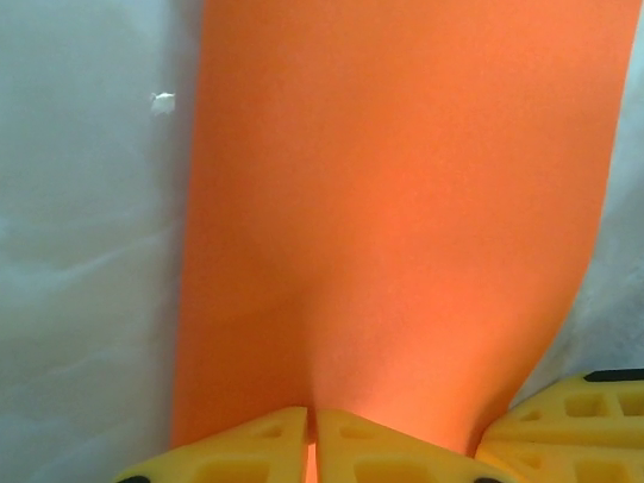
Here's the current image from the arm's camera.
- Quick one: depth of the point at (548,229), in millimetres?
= 112
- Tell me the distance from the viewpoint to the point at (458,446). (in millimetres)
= 121
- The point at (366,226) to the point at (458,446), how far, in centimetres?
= 7.2
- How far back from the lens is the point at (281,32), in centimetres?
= 6.7
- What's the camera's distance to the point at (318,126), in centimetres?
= 7.4
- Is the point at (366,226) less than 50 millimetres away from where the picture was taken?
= No
